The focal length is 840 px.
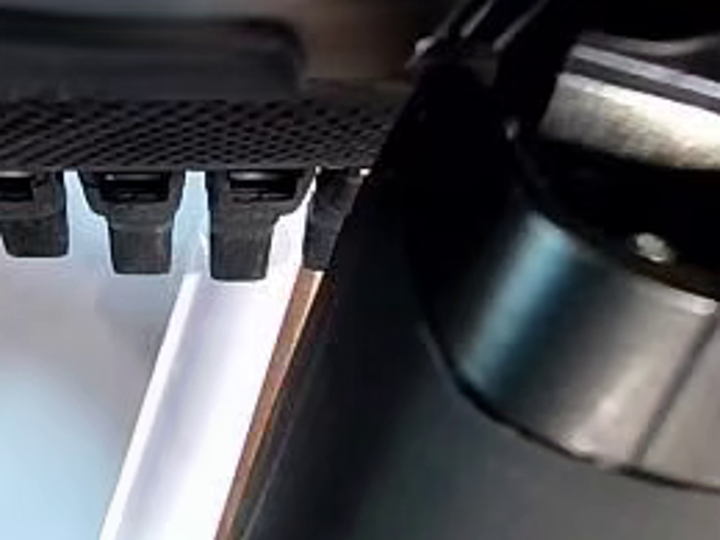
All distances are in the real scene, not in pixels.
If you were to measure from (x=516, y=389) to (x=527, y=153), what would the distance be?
1.7 centimetres

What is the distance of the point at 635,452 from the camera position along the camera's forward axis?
64mm

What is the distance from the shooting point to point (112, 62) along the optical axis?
2.45 inches

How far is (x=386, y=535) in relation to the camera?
71 millimetres

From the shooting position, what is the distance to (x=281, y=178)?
14.8cm

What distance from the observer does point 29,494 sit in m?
0.312

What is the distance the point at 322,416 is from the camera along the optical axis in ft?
0.244

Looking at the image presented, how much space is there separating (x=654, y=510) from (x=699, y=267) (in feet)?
0.060

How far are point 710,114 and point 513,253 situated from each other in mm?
17

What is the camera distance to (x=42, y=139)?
0.097 meters

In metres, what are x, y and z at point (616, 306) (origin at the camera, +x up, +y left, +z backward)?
(-0.003, -0.017, -0.061)

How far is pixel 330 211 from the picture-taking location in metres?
0.163

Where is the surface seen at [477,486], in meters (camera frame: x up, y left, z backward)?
(-0.017, -0.009, -0.067)

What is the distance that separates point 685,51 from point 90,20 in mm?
40

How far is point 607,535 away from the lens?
0.221 ft

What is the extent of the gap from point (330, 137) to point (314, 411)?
0.122 ft

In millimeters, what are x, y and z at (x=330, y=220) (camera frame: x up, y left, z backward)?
(10, 6, -167)
